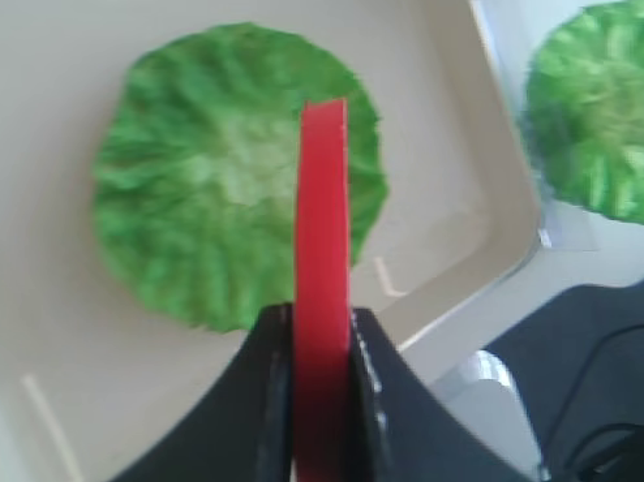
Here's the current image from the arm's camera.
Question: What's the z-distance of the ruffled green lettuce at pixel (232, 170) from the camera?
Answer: about 24.1 centimetres

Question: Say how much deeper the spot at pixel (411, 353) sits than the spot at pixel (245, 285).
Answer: about 6.4 centimetres

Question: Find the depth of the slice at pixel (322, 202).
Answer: about 10.4 centimetres

